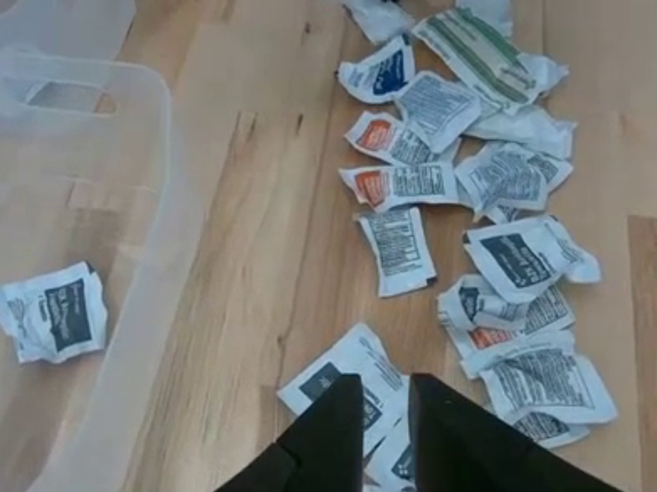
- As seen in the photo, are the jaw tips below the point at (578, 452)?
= no
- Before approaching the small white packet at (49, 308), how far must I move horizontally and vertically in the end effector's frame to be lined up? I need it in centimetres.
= left by 15.4; down by 3.7
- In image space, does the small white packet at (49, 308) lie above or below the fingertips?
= above
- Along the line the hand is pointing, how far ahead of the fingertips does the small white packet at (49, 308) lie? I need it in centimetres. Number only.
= 15.5
